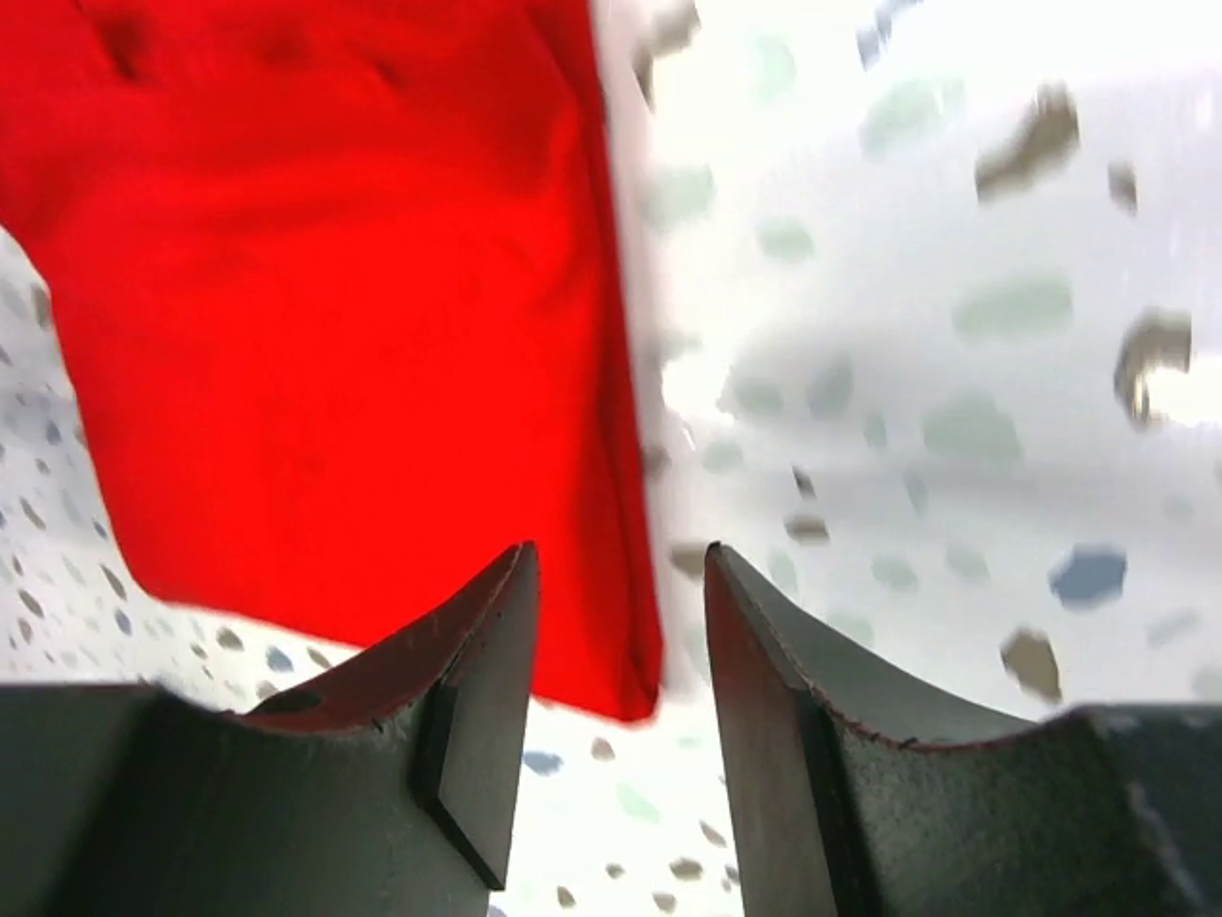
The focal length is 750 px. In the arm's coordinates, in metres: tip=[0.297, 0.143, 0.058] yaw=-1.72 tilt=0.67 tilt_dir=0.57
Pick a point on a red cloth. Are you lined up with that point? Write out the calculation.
Red cloth: at (316, 224)
Spot straight below the gripper: (712, 475)
Offset right in the picture ≈ -0.115 m
Offset up in the picture ≈ 0.058 m
Picture right, in the arm's axes = (cos(yaw), sin(yaw)) = (cos(-1.72), sin(-1.72)) = (-0.149, -0.989)
Picture up, in the arm's axes = (-sin(yaw), cos(yaw)) = (0.989, -0.149)
Move = offset right * picture right + offset up * picture up = -0.115 * (-0.149, -0.989) + 0.058 * (0.989, -0.149) = (0.074, 0.105) m
Goal = tip + move = (0.297, 0.143) + (0.074, 0.105) = (0.371, 0.248) m
Distance to move = sqrt(0.074^2 + 0.105^2) = 0.128 m
Lined up (within 0.02 m)? 0.128 >= 0.02, so no
